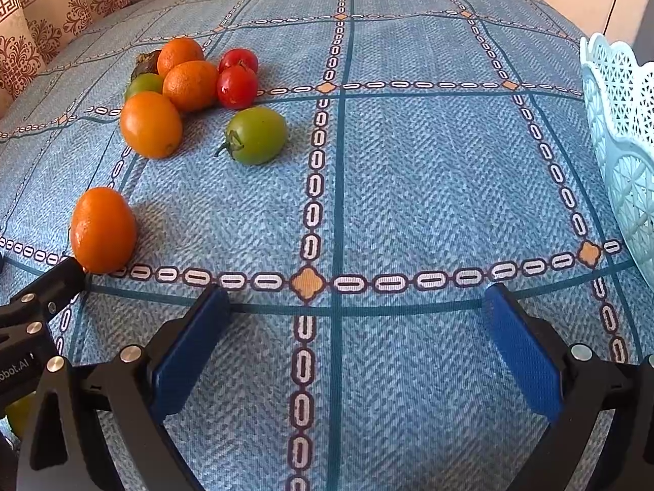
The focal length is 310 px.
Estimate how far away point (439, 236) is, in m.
0.128
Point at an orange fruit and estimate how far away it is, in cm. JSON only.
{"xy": [103, 223], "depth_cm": 10.3}
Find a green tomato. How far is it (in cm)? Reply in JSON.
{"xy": [255, 132], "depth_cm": 13.8}
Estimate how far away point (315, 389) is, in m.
0.093
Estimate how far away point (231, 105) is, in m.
0.174
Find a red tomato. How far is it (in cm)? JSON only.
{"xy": [236, 82], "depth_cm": 16.8}
